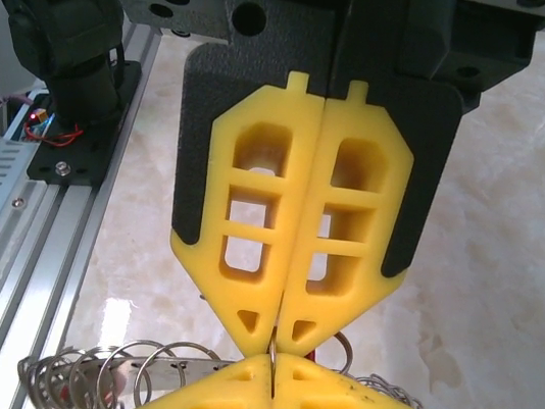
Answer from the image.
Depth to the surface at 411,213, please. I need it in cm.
8.1 centimetres

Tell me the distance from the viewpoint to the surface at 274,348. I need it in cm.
9.1 centimetres

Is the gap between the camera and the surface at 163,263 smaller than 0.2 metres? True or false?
false

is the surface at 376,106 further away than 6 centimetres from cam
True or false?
true

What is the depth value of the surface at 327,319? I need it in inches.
3.5 inches

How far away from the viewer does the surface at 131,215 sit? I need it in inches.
14.2 inches

